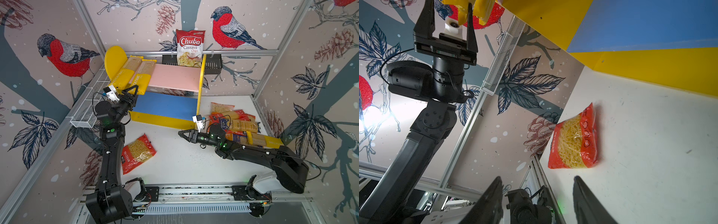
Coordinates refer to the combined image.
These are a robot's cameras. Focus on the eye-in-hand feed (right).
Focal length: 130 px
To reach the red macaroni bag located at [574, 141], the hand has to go right.
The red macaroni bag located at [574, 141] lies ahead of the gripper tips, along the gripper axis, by 24.3 centimetres.
